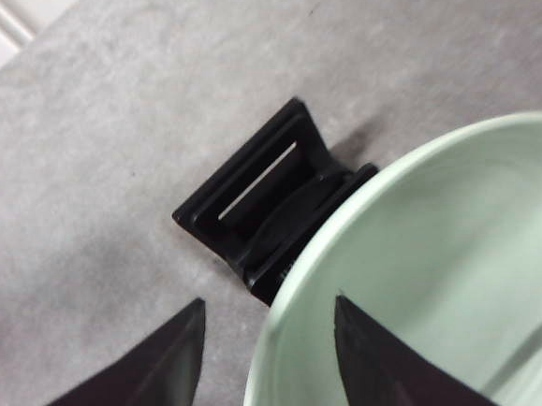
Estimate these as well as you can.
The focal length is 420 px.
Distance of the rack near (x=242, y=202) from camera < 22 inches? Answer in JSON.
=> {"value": true}
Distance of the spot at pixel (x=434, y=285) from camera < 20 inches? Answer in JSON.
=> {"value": true}
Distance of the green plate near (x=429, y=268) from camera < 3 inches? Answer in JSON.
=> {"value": false}
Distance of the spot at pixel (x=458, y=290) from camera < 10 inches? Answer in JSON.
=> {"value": true}
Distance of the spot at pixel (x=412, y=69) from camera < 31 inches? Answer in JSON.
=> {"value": true}
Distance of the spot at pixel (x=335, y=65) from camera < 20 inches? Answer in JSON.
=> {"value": true}
